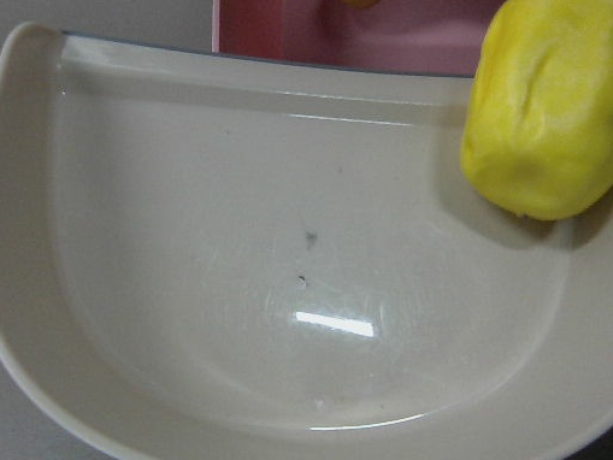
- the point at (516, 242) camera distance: 22.1 cm
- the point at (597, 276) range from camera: 20.8 cm
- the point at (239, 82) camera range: 23.6 cm
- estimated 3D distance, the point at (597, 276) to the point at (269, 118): 14.3 cm
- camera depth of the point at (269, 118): 23.7 cm
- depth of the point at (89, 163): 22.0 cm
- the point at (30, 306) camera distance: 18.0 cm
